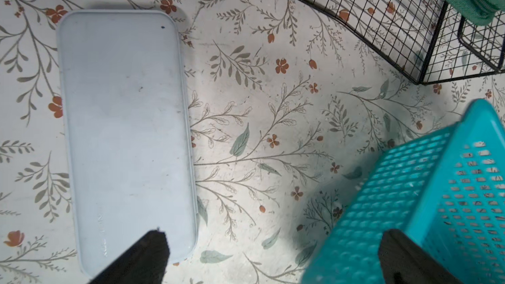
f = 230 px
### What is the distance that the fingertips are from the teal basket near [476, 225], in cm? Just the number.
29.4

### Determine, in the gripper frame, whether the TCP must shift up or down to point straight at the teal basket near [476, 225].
down

